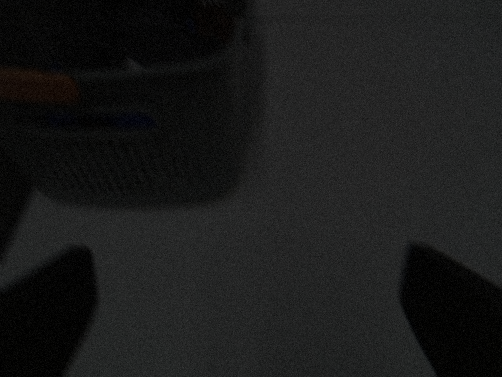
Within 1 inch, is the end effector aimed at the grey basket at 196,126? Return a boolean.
False
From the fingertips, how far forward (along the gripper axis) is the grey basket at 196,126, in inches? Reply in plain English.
Approx. 8.9 inches.
